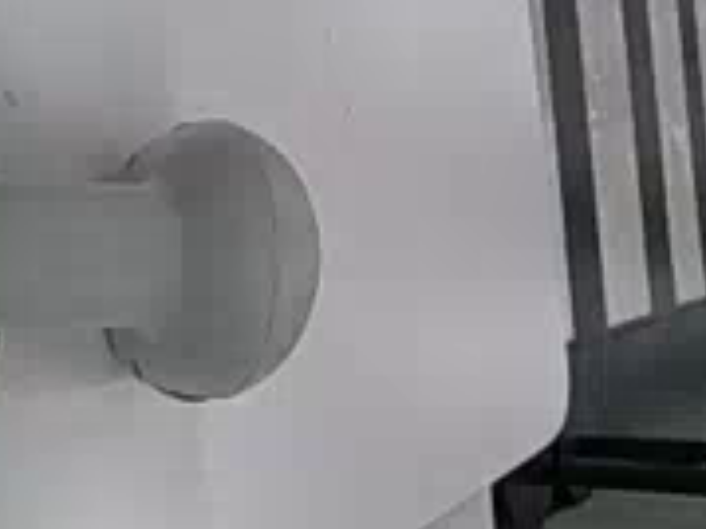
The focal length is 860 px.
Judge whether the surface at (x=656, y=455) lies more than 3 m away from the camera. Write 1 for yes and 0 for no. 0
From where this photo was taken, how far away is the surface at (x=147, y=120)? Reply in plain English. It's 0.26 m away.
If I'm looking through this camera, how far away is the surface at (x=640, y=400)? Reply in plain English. About 3.31 m.
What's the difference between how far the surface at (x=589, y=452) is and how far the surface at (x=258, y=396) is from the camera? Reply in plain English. Just about 2.30 m.
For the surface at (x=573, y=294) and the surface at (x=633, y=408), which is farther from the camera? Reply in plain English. It would be the surface at (x=633, y=408).
